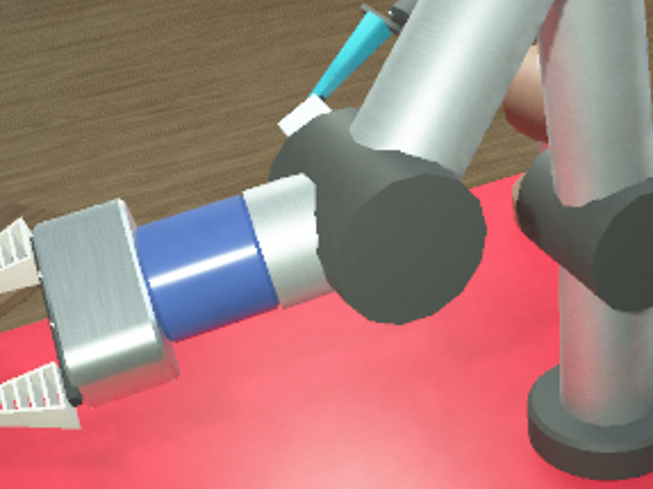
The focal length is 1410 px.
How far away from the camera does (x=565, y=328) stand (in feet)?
3.46

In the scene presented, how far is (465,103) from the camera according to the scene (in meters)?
0.83

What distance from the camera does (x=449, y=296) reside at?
84.6cm

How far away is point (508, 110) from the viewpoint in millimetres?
1373

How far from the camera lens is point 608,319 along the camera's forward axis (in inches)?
40.21

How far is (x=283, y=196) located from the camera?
0.83 meters

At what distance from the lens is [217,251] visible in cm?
82.5
